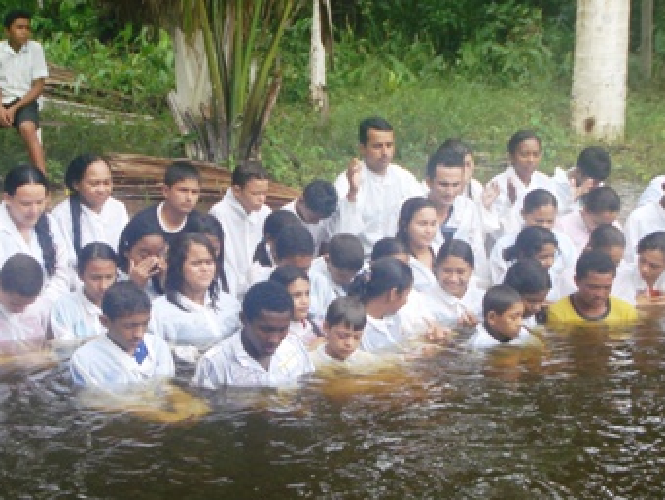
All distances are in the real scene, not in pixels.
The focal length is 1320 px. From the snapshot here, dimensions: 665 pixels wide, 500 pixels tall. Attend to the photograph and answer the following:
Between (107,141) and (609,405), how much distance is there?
7708 mm

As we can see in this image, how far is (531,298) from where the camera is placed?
7.62 metres

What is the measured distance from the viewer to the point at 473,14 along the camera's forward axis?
18.3 metres

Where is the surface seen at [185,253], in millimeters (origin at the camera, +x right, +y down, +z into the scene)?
(-793, 21, 7134)

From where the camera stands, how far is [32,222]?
763 centimetres

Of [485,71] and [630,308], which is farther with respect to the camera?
[485,71]

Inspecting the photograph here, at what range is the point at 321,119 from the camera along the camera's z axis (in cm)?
1390

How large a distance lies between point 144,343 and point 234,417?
0.67 meters

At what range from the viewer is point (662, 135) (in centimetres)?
1446

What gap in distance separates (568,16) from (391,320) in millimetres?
11995

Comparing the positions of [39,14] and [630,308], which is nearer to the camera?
[630,308]

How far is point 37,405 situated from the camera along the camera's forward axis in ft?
20.8

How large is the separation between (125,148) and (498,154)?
371 centimetres

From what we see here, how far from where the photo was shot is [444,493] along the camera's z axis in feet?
17.4

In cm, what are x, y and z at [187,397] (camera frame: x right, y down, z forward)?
(-71, 72, 644)

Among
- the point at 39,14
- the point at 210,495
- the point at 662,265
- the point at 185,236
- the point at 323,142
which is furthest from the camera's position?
the point at 39,14

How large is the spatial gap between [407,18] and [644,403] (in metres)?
12.5

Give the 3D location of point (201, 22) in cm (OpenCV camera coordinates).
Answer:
(-106, -183, 1065)

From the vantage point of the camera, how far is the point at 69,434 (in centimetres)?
593

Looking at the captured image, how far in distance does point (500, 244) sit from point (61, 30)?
942 cm

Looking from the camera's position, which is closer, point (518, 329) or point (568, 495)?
point (568, 495)

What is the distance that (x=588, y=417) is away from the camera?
6313mm

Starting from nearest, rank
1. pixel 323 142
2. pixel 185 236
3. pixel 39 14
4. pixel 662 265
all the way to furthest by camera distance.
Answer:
pixel 185 236 < pixel 662 265 < pixel 323 142 < pixel 39 14
